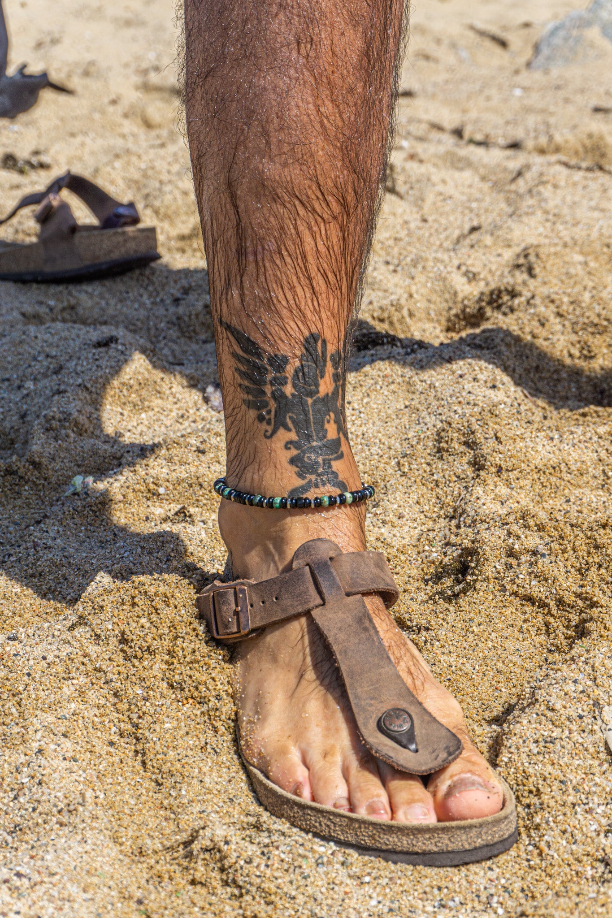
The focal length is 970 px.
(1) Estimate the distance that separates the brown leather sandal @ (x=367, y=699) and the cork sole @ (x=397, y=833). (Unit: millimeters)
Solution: approx. 55 mm
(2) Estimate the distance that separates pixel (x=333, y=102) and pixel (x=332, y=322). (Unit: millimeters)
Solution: approx. 96 mm
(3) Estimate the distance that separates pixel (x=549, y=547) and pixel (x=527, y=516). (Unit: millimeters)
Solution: approx. 26 mm
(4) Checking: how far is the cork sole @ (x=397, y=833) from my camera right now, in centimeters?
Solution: approx. 37.7 cm
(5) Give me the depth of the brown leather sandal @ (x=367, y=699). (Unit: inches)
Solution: approx. 16.0 in
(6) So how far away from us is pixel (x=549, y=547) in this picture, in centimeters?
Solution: approx. 49.1 cm
